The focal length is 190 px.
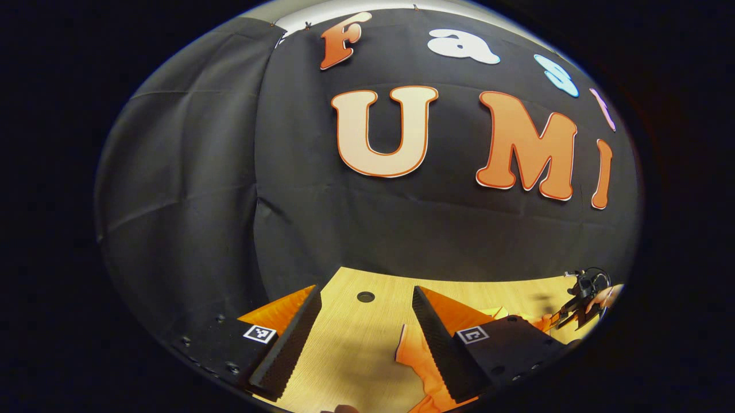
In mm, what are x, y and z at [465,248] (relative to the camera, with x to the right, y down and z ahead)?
(319, 136, 529)

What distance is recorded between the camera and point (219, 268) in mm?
426

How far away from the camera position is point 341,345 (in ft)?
1.077

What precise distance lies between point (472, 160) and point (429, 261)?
15.85 inches

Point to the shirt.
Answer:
(410,355)

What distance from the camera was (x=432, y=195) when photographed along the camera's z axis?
0.504 m

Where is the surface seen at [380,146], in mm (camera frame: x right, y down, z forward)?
(38, -217, 509)

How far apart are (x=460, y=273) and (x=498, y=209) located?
11.67 inches

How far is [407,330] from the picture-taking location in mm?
373

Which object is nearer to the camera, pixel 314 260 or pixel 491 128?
pixel 491 128

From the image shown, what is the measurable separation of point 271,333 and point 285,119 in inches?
26.56

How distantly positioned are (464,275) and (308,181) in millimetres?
676

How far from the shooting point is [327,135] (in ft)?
1.841

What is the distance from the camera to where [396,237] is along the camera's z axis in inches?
23.81

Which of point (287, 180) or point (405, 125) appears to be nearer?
point (405, 125)

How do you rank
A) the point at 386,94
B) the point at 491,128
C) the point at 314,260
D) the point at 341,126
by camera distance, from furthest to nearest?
1. the point at 314,260
2. the point at 341,126
3. the point at 386,94
4. the point at 491,128

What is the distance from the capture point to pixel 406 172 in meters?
0.504

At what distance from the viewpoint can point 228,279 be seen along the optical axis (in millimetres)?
452
